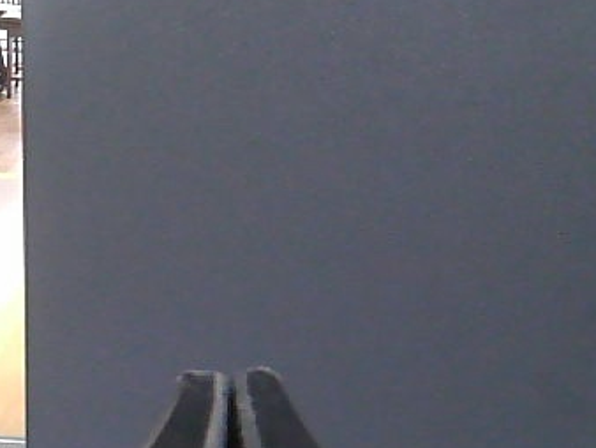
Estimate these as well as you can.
Is the camera more than 26 inches away from the grey door located at (374, 175)? (yes/no)
no
Next: depth of the spot at (129, 283) minus depth of the spot at (187, 427). (in inches)
Around 17.0 inches deeper.
how far the grey door located at (374, 175) from the spot at (480, 385)
(in inches)
Estimated: 6.0 inches.
What's the camera's distance to the spot at (240, 201) in inches?
I'd estimate 20.5 inches.
